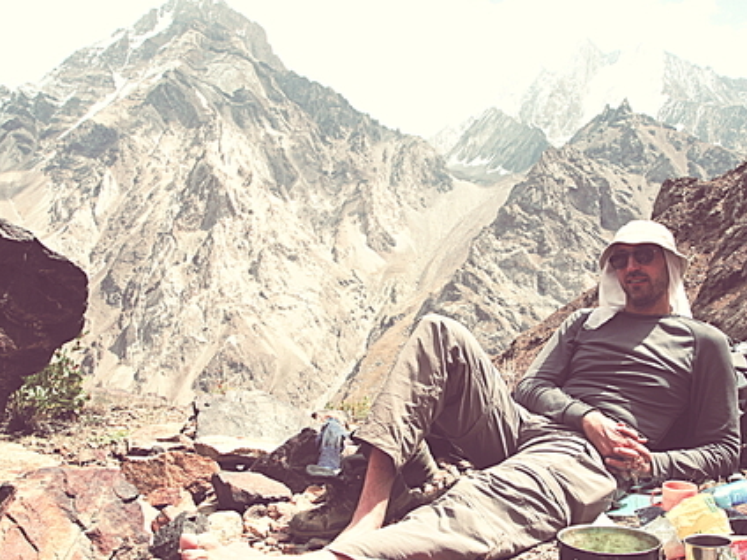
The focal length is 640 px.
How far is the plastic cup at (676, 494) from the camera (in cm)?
325.2
